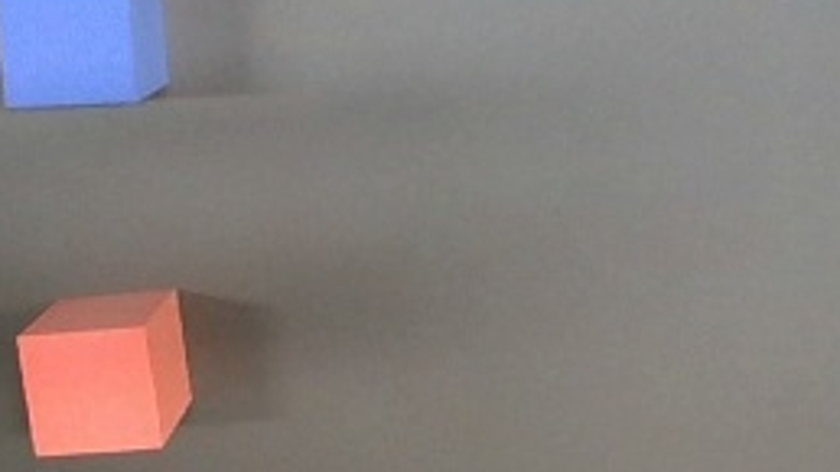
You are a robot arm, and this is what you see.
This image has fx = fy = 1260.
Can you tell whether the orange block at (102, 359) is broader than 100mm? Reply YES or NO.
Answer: NO
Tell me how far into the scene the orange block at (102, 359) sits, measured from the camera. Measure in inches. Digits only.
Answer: 22.9
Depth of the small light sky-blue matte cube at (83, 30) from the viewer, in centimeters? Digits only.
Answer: 55.1
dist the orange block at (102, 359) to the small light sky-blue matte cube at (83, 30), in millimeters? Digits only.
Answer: 153
